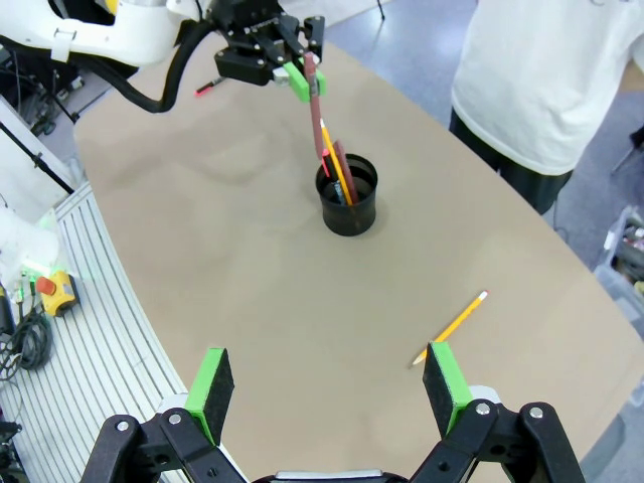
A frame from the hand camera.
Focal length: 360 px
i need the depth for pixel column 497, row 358 0.459 m
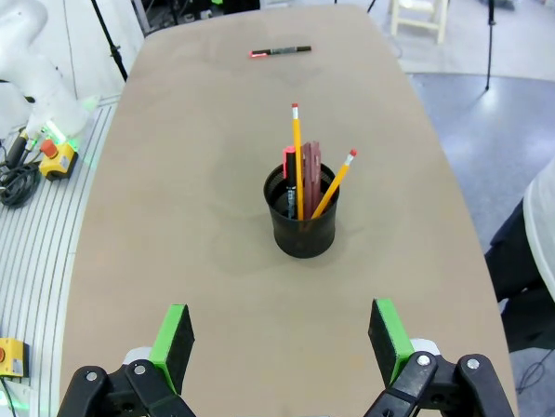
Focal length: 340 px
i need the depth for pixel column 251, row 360 0.366 m
